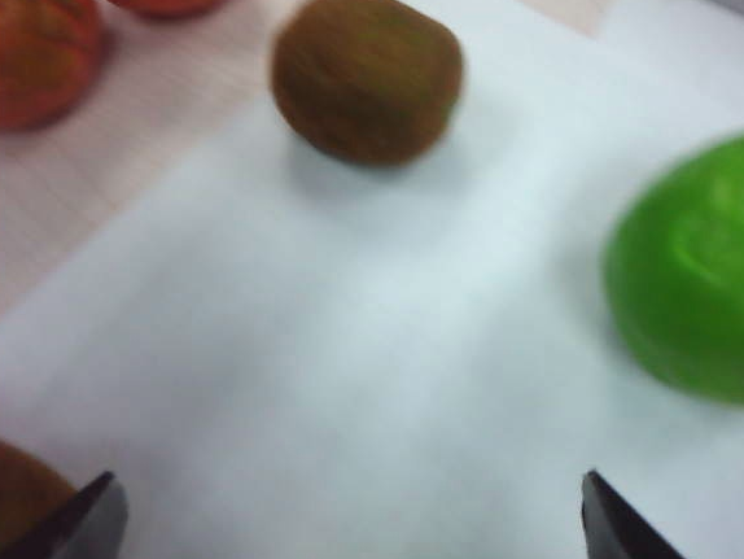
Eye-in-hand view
Figure out the distance from the fingertips to the kiwi at <368, 74>.

13.4 centimetres

Does the end effector need a leftward or rightward shift to align with the apple at <723, 265>?

right

Please report the up or down distance, in the wrist camera image, between the gripper's pointing line and the apple at <723, 265>.

up 0.4 centimetres

How far must the jaws travel forward to reach the level of the apple at <723, 265>?

5.9 centimetres

